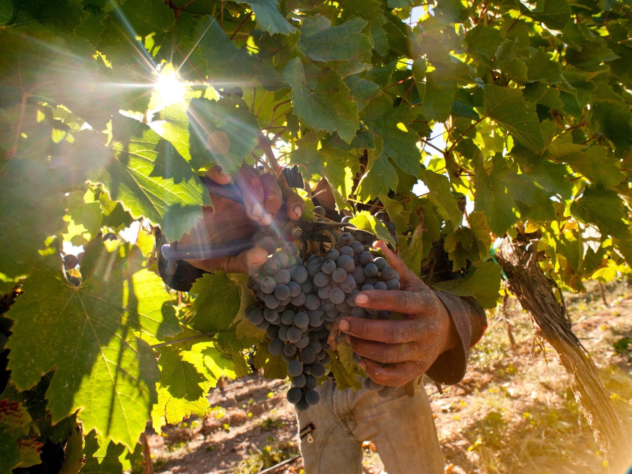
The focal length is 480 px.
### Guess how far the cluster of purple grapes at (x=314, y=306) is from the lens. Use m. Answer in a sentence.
Measured from the camera, the cluster of purple grapes at (x=314, y=306) is 0.446 metres away.

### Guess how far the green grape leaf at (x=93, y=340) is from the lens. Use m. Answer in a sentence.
Measured from the camera, the green grape leaf at (x=93, y=340) is 0.327 metres away.

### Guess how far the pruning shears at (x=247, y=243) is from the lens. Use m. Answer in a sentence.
Measured from the camera, the pruning shears at (x=247, y=243) is 0.463 metres away.

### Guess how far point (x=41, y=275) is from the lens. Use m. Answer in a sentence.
Measured from the camera, point (x=41, y=275) is 0.316 metres away.

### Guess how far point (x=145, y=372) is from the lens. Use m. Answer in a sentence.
Measured from the camera, point (x=145, y=372) is 0.334 metres away.

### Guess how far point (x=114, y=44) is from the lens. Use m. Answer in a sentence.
Measured from the camera, point (x=114, y=44) is 0.422 metres away.

